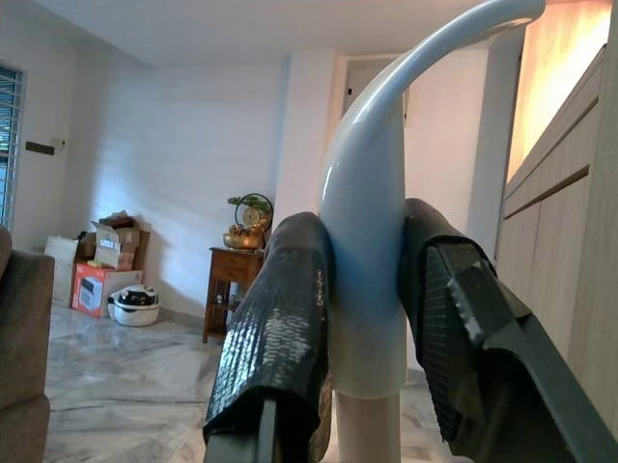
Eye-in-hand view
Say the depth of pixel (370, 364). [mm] 97 mm
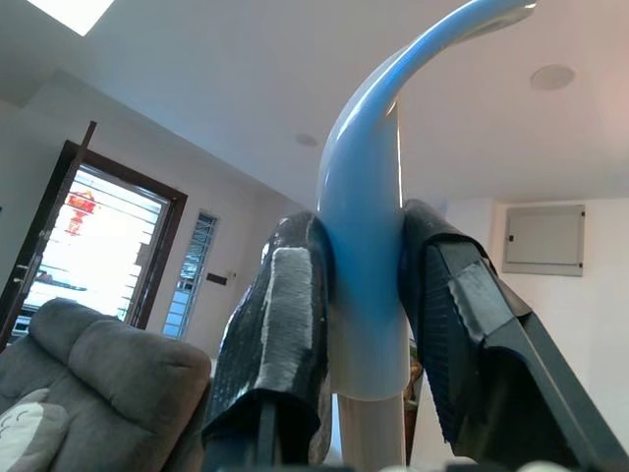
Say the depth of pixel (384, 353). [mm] 95 mm
